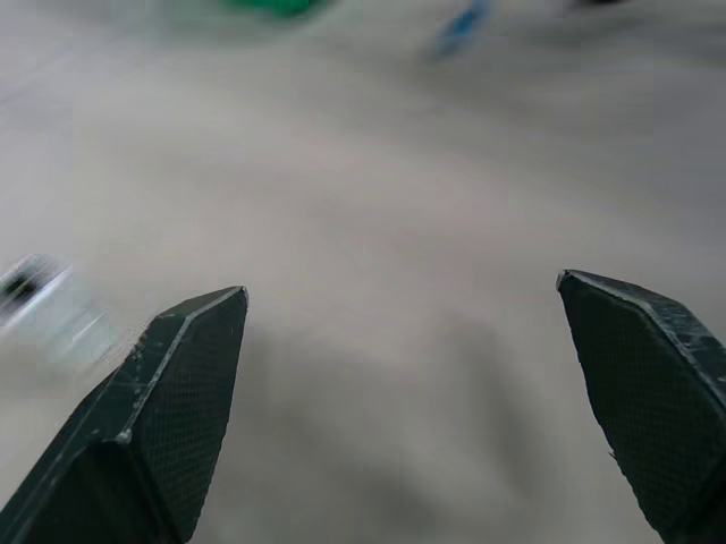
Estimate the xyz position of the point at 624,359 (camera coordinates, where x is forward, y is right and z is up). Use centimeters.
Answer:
(7.5, 4.4, -1.5)

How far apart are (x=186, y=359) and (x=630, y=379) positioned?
0.072 meters

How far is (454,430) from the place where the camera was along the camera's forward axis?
12.8 cm

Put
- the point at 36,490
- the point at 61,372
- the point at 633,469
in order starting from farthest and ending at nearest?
the point at 61,372, the point at 633,469, the point at 36,490

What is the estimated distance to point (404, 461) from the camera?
123 mm

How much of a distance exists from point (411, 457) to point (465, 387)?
0.027m

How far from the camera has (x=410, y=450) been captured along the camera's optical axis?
0.410 ft

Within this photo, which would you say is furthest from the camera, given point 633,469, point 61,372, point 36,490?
point 61,372

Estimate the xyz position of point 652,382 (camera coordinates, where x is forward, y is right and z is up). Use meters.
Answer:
(0.068, 0.045, -0.017)

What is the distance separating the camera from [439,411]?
132 mm

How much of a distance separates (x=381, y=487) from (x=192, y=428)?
0.214 ft

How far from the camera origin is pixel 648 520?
70 millimetres

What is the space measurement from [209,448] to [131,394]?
2.1cm

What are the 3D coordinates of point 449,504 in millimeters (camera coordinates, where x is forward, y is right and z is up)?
(113, 22, -59)

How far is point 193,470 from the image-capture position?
0.070m

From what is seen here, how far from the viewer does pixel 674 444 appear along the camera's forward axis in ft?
0.209

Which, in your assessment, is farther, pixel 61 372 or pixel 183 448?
pixel 61 372

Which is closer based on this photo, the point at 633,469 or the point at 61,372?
the point at 633,469

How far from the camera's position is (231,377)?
0.091 meters

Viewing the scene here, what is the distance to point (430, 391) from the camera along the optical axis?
0.136m

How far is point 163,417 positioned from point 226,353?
2.6 centimetres

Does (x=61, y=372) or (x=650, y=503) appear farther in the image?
(x=61, y=372)

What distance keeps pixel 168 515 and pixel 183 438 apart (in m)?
0.010
